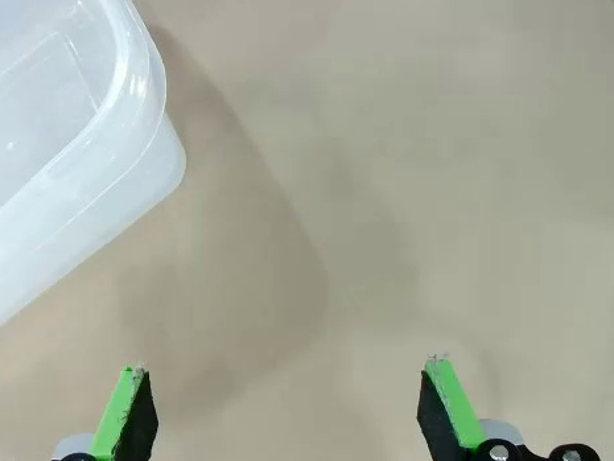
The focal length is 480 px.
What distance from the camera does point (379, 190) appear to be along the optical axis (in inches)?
9.76

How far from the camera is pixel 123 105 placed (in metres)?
0.143

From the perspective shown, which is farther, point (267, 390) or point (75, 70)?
point (75, 70)

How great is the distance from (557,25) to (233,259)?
24.6cm

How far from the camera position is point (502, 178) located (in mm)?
244

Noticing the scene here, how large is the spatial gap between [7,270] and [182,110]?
14.2cm

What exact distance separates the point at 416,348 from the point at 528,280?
7.0 centimetres

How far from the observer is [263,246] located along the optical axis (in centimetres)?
24.8

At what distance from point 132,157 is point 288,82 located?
13.0 centimetres

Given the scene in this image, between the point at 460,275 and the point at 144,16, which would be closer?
the point at 460,275

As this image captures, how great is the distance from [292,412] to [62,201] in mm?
155

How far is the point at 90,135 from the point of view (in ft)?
0.461

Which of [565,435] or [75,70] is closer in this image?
[565,435]

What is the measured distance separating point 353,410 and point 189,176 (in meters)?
0.152

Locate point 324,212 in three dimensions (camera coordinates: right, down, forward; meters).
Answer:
(0.009, -0.010, 0.249)

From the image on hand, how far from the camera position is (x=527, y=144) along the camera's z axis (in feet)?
0.806

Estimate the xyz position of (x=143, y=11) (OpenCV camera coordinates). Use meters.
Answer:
(-0.105, -0.144, 0.278)

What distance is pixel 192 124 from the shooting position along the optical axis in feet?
0.859

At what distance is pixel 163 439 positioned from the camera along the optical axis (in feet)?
0.776

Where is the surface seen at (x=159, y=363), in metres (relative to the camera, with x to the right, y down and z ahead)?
(-0.080, 0.072, 0.243)

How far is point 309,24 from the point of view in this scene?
266mm
